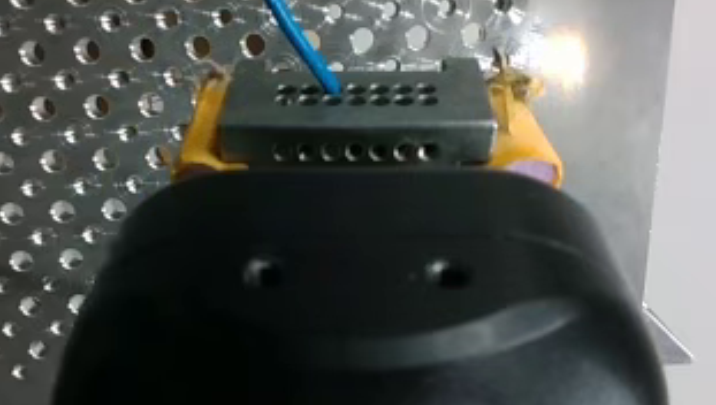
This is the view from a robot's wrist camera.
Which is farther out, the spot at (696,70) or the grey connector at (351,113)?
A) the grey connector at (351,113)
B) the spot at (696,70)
B)

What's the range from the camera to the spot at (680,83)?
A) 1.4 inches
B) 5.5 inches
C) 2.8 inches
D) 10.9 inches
D)

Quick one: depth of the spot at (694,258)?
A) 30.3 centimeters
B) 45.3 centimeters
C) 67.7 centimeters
A)

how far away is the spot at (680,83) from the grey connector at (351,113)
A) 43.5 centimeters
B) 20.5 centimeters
B)

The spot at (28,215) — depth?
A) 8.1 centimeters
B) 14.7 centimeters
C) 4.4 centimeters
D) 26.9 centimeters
D)

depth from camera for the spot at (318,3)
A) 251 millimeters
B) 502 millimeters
A)

